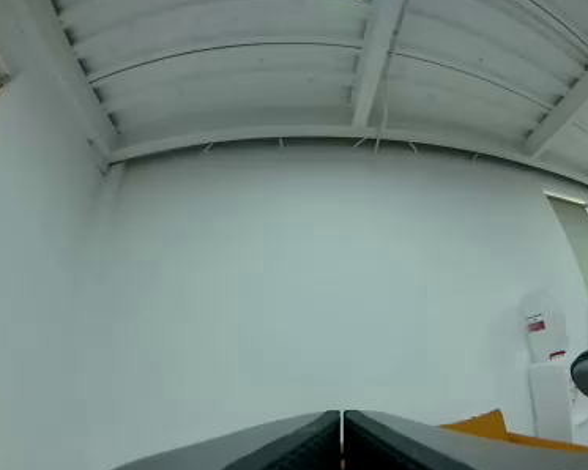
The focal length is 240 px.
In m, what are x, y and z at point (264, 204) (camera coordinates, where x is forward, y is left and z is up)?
(1.569, 0.191, 0.197)

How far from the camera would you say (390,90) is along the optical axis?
1602mm

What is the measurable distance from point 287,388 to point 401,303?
2.513 ft

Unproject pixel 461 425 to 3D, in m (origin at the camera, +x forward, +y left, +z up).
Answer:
(0.715, -0.788, -0.883)

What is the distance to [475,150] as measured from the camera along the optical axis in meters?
1.75

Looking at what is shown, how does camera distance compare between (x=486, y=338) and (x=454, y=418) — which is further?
(x=486, y=338)

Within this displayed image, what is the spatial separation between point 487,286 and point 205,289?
1.75m

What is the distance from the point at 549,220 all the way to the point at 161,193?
3.27 metres

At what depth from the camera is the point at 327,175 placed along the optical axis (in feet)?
5.54

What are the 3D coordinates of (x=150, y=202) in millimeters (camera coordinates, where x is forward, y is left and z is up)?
(1638, 1000, 258)

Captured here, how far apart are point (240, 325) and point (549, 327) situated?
180.6 centimetres

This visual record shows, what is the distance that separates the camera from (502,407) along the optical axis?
80.0 cm

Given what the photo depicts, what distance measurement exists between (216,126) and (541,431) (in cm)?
298.2

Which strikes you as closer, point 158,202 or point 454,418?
point 454,418

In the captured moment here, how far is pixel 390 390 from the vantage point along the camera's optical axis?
0.94 metres

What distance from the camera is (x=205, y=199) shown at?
1.61 metres

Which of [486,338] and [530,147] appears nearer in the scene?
[486,338]

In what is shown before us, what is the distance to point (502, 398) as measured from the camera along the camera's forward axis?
0.83 m

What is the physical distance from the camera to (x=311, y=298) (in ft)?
4.03

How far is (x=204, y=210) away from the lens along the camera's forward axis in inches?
61.66

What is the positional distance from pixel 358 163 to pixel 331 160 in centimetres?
19.8
